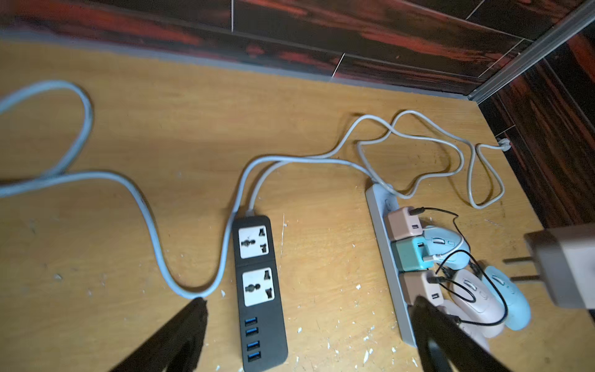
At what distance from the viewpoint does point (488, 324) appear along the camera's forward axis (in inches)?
12.64

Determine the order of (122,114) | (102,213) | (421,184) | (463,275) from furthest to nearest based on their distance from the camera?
(421,184)
(463,275)
(122,114)
(102,213)

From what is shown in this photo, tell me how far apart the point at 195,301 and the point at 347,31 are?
451 millimetres

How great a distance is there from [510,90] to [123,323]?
93.8 centimetres

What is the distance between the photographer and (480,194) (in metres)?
0.488

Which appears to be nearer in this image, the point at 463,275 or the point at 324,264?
the point at 324,264

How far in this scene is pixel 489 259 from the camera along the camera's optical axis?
0.425 metres

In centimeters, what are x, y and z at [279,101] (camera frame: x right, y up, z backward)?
(-4.8, 15.3, -39.5)

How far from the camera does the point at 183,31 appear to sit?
13.00 inches

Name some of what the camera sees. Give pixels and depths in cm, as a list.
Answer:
- white power strip (381, 244): 33.6 cm
- black power strip (258, 290): 24.3 cm
- blue mouse (445, 248): 34.4 cm

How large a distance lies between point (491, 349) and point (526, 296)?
16.1 centimetres

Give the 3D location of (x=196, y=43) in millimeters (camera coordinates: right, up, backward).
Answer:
(-184, 229, -352)

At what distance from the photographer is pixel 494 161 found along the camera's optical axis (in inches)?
21.91

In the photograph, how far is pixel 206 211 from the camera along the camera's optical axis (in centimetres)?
28.3

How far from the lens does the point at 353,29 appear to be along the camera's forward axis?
0.384m

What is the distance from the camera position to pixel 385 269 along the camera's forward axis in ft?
1.085

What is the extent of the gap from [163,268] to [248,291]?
0.337ft

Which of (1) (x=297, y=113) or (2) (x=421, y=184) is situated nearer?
(1) (x=297, y=113)
